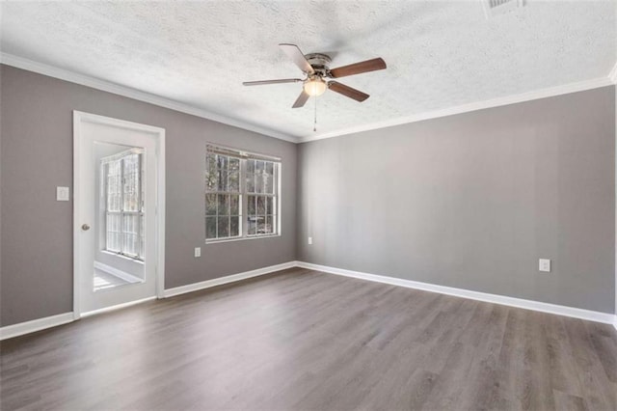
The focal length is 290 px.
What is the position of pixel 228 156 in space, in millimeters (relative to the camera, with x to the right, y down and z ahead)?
(-1240, -750, 4430)

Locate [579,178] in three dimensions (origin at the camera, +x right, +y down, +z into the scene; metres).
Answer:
(2.85, -0.29, 3.02)

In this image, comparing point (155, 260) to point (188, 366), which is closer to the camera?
point (188, 366)

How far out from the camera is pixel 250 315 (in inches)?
119

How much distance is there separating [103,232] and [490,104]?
15.6 ft

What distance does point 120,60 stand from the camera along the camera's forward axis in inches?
102

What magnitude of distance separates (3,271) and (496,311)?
15.9ft

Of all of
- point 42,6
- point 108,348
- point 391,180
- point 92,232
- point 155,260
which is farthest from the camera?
point 391,180

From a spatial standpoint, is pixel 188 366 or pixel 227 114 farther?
pixel 227 114

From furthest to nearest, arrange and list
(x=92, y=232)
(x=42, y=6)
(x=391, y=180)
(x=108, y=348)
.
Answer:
(x=391, y=180) → (x=92, y=232) → (x=108, y=348) → (x=42, y=6)

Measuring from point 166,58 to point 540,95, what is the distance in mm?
3906

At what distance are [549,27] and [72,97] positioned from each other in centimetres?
417

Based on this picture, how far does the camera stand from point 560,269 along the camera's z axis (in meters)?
3.13

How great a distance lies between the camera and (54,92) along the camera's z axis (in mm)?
2768

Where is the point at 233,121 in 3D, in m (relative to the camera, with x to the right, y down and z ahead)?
(-1.14, -1.28, 4.38)

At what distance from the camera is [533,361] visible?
218 centimetres

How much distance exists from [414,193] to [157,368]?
11.8ft

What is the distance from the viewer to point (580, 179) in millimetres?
3014

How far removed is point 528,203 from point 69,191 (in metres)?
4.92

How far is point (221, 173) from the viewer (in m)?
4.38

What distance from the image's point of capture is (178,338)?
99.0 inches

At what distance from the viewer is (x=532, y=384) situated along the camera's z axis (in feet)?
6.25
